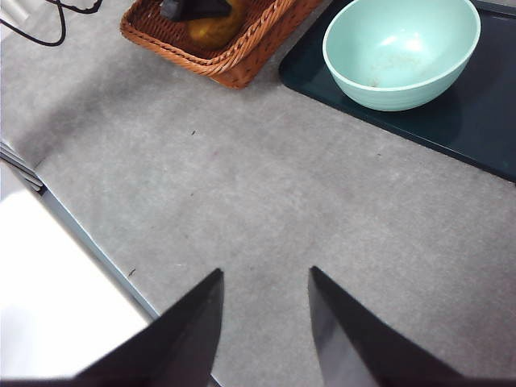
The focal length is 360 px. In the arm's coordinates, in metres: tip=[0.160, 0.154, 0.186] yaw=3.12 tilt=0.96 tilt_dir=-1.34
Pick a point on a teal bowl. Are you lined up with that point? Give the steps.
Teal bowl: at (395, 52)
Where the gripper would land if lowered straight down: (344, 350)
Offset right in the image: about 0.079 m
Offset up in the image: about 0.260 m
Image right, in the arm's axes = (cos(yaw), sin(yaw)) = (cos(3.12), sin(3.12)) = (-1.000, 0.022)
Image up, in the arm's axes = (-sin(yaw), cos(yaw)) = (-0.022, -1.000)
Move = offset right * image right + offset up * image up = 0.079 * (-1.000, 0.022) + 0.260 * (-0.022, -1.000) = (-0.085, -0.258) m
Target = tip + move = (0.160, 0.154) + (-0.085, -0.258) = (0.075, -0.104) m
Length of the move = sqrt((-0.085)^2 + (-0.258)^2) = 0.272 m
Lined up (within 0.02 m)? 0.272 >= 0.02, so no
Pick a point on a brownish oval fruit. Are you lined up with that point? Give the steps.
Brownish oval fruit: at (210, 32)
Where the gripper would land if lowered straight down: (344, 350)
Offset right in the image: about -0.104 m
Offset up in the image: about 0.324 m
Image right, in the arm's axes = (cos(yaw), sin(yaw)) = (cos(3.12), sin(3.12)) = (-1.000, 0.022)
Image up, in the arm's axes = (-sin(yaw), cos(yaw)) = (-0.022, -1.000)
Move = offset right * image right + offset up * image up = -0.104 * (-1.000, 0.022) + 0.324 * (-0.022, -1.000) = (0.097, -0.326) m
Target = tip + move = (0.160, 0.154) + (0.097, -0.326) = (0.257, -0.172) m
Length of the move = sqrt(0.097^2 + (-0.326)^2) = 0.340 m
Lined up (within 0.02 m)? 0.340 >= 0.02, so no
